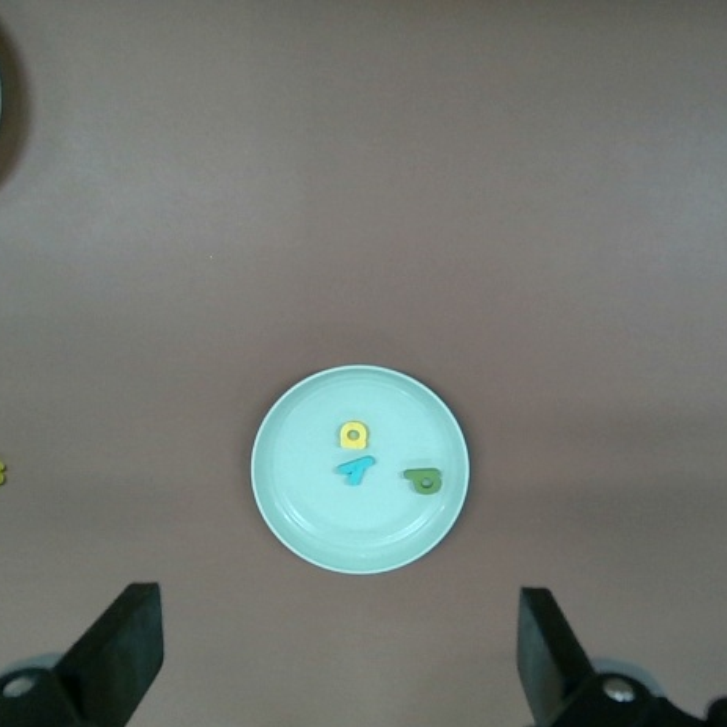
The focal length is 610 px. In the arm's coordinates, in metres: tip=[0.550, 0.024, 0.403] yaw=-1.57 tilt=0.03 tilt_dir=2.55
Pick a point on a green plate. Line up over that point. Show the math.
Green plate: at (297, 518)
Where the gripper would land: (376, 384)
Gap right in the image ~ -0.076 m
Gap up in the image ~ -0.129 m
Image right, in the arm's axes = (cos(yaw), sin(yaw)) = (cos(-1.57), sin(-1.57)) = (0.001, -1.000)
Image up, in the arm's axes = (-sin(yaw), cos(yaw)) = (1.000, 0.001)
Move = gap right * image right + gap up * image up = -0.076 * (0.001, -1.000) + (-0.129) * (1.000, 0.001) = (-0.129, 0.076) m
New position = tip + move = (0.550, 0.024) + (-0.129, 0.076) = (0.421, 0.100) m
Distance to move = sqrt((-0.129)**2 + 0.076**2) = 0.150 m
Lined up before the move (within 0.02 m)? 0.150 >= 0.02, so no
